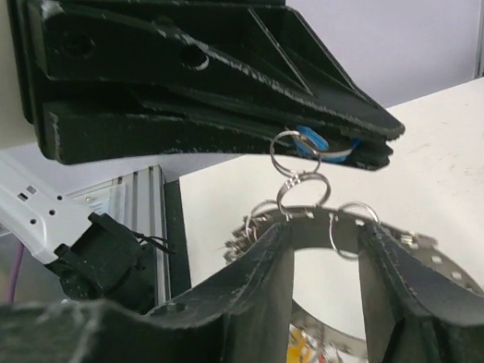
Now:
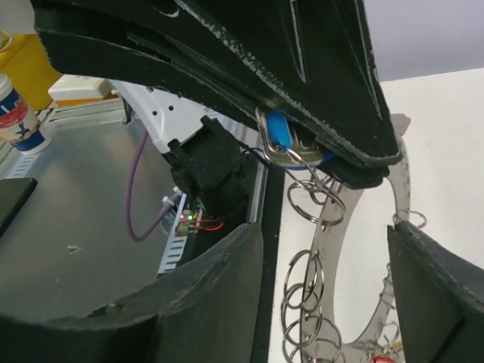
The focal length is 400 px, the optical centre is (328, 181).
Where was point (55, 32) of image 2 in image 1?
moved
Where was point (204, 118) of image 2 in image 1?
[92, 216]
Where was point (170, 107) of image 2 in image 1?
[51, 212]
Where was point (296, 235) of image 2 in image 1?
hidden
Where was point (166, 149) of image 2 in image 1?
[52, 257]
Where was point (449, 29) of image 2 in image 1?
hidden
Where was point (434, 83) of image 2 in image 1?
hidden
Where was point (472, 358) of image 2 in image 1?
on the gripper
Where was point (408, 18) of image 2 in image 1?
hidden
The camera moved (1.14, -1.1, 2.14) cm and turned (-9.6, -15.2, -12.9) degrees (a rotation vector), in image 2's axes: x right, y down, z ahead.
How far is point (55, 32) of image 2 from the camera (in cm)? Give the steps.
Same point in image 1: it moved, so can't triangulate
Estimated depth ≈ 12.7 cm
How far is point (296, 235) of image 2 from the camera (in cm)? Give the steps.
Same point in image 1: hidden, so can't triangulate
Estimated depth ≈ 53.2 cm
